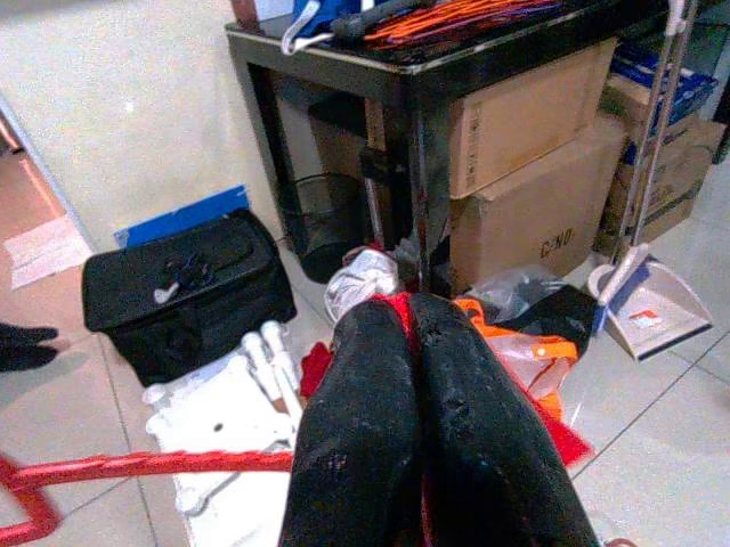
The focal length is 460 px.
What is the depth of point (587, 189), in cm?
104.7
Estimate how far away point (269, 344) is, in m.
1.087
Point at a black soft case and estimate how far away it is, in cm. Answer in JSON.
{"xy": [188, 290], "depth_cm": 106.7}
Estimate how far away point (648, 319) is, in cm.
105.7
